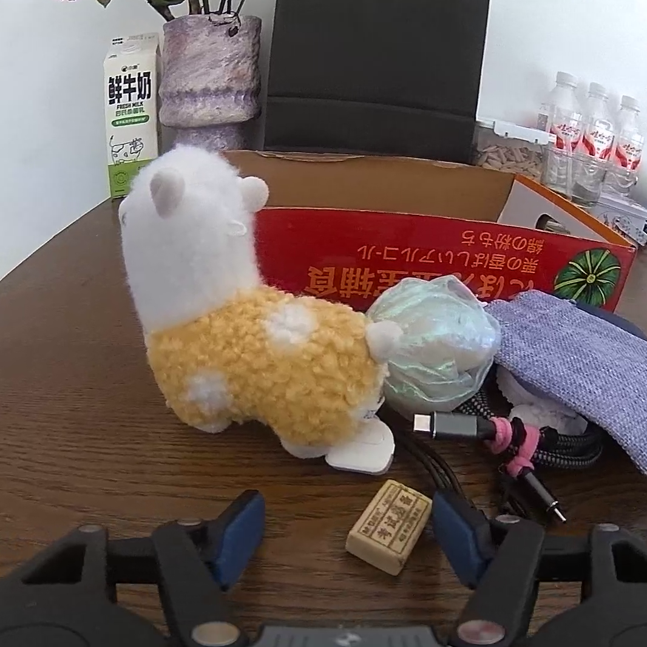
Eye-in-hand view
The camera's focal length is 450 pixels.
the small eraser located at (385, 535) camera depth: 15.1 cm.
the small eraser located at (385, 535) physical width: 2.1 cm.
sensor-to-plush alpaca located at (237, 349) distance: 16.2 cm.
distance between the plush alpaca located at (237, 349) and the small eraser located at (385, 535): 8.5 cm.
